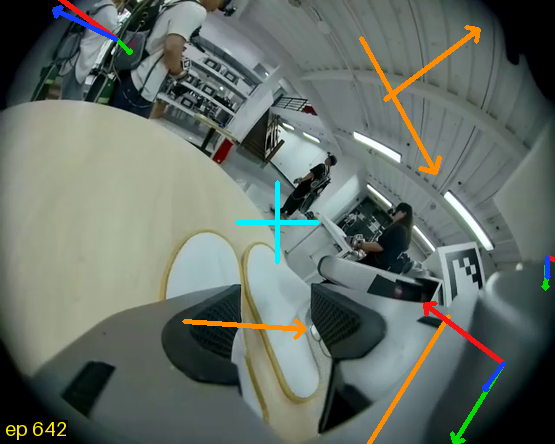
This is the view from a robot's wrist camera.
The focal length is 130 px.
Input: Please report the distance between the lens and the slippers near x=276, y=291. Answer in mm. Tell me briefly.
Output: 241 millimetres.
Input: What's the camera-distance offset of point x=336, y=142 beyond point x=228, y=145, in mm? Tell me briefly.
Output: Approximately 1580 millimetres.
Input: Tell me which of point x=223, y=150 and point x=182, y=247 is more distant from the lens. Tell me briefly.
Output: Point x=223, y=150 is farther.
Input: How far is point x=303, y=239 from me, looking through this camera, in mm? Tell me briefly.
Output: Looks like 1918 millimetres.
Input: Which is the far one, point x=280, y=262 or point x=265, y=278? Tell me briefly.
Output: Point x=280, y=262 is further.
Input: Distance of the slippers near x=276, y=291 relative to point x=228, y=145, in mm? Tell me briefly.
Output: Approximately 2943 millimetres.
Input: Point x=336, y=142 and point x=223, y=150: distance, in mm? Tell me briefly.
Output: ~3758 millimetres
